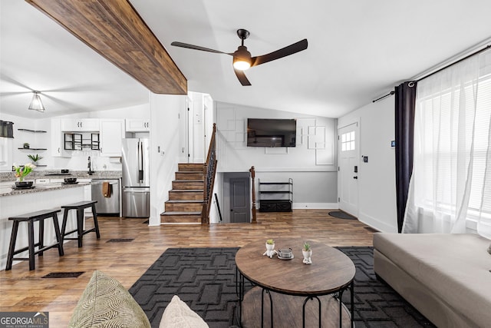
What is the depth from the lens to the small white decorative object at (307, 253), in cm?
175.1
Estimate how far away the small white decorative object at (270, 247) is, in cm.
188.6
